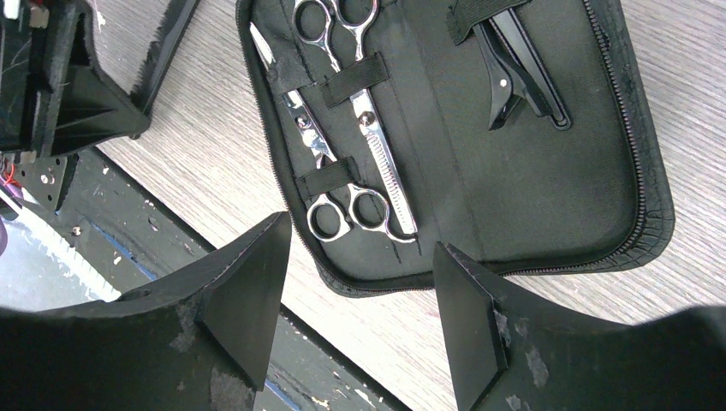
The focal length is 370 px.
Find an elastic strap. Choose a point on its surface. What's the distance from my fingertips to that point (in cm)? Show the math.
Where the fingertips would meet: pixel (357, 248), depth ≈ 14.9 cm
Elastic strap: pixel (366, 73), depth ≈ 20.8 cm
Ahead = object depth - fingertip depth = 20.8 - 14.9 = 5.9 cm
Right of the fingertips ≈ 0.4 cm
Down from the fingertips ≈ -9.2 cm
Straight-line distance = √(ahead² + right² + down²) = √(5.9² + 0.4² + (-9.2)²) = 10.9 cm
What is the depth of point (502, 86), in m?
0.156
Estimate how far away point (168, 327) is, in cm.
6.2
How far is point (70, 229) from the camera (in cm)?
34.8
